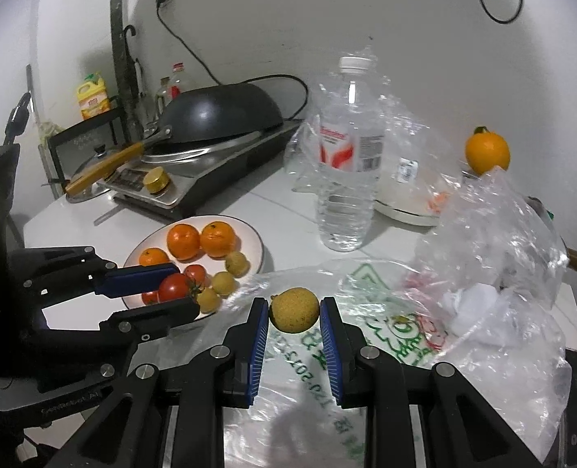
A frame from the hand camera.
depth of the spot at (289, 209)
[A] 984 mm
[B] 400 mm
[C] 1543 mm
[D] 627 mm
[B]
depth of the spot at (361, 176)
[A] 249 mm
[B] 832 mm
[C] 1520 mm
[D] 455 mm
[A]
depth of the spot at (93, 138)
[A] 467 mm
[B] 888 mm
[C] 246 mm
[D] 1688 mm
[B]
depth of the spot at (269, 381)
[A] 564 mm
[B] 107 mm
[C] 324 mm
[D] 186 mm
[D]
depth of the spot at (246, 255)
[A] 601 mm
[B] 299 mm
[B]
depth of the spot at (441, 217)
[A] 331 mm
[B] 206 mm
[B]
